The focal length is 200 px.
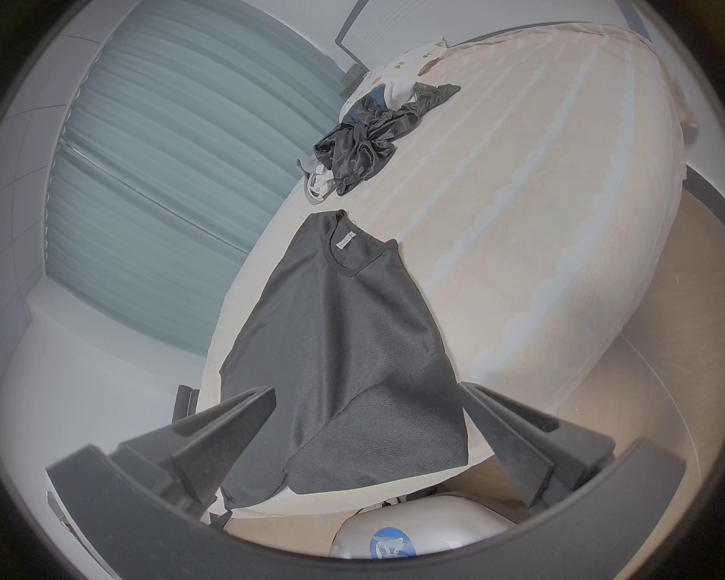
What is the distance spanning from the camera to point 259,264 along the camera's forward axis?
80.4 centimetres

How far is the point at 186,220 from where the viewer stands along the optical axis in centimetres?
123.3

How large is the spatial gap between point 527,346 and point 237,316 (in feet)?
2.76

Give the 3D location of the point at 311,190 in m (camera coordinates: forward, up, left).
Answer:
(0.496, 0.269, 0.138)

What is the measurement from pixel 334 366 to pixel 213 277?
1971mm

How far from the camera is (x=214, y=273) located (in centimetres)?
158.1

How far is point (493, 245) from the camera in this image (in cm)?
13.5

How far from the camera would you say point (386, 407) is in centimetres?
12.5

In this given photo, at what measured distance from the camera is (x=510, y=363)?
0.325 feet

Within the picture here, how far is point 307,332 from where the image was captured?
0.869 ft

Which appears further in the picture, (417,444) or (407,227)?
(407,227)

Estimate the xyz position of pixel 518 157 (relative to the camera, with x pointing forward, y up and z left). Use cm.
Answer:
(13.9, 12.8, -15.2)

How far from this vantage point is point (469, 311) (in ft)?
0.43

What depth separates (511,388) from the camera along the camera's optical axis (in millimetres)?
95

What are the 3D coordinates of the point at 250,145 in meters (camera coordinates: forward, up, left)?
(1.157, 1.078, 0.839)

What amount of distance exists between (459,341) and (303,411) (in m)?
0.19

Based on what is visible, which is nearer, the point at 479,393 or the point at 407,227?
the point at 479,393

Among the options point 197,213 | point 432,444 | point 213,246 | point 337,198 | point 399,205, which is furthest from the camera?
point 213,246

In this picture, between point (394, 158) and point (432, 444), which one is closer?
point (432, 444)

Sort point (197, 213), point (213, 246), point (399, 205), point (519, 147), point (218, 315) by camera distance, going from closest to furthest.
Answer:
point (519, 147), point (399, 205), point (197, 213), point (213, 246), point (218, 315)

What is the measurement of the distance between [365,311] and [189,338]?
8.680 ft

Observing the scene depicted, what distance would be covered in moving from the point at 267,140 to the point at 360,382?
172.9 cm

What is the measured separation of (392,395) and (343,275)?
0.545 feet
